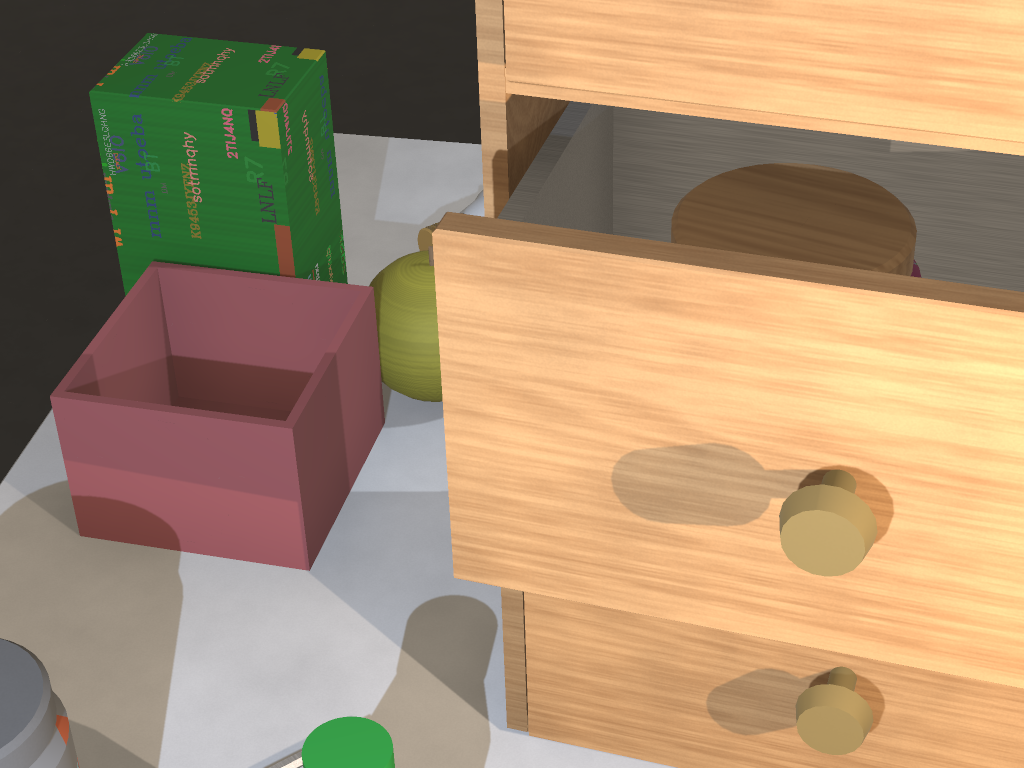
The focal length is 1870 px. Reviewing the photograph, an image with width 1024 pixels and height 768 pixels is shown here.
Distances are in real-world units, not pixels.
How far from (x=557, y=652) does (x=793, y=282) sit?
257 millimetres

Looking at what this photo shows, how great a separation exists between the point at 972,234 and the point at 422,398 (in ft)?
1.145

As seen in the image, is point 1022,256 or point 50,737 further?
point 1022,256

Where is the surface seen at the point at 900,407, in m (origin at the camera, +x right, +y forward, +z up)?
(0.109, 0.524, -0.007)

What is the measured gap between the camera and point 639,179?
69.8cm

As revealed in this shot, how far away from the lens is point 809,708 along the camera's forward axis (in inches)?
26.03

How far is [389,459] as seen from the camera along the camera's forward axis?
924 mm

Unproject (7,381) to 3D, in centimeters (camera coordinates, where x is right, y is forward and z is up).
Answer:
(-70.0, 259.6, 0.3)

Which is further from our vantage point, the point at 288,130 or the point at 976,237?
the point at 288,130

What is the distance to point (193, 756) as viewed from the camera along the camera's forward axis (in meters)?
0.768

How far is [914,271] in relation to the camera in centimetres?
59.2

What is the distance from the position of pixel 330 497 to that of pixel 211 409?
0.114 m

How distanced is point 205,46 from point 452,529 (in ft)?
1.320

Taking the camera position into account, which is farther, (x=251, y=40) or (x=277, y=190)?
(x=251, y=40)

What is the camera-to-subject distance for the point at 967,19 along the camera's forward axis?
20.78 inches

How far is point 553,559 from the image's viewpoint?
1.962ft

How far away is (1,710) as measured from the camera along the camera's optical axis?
0.588 m
